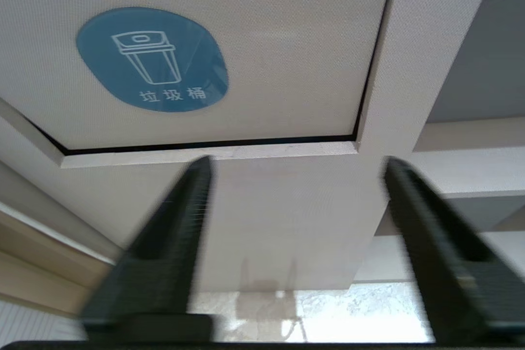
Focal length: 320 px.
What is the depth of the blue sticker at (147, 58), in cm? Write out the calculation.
Physical size ~ 9.3 cm
Edge pixels: (79, 51), (225, 67)
Apparent size = sqrt((225 - 79)**2 + (67 - 51)**2) = 147 px
Distance from the camera = focal length * physical size / apparent size = 320 * 9.3 / 147 = 20.2 cm
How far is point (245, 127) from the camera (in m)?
0.274
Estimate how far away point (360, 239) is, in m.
0.459
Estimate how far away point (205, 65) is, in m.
0.217
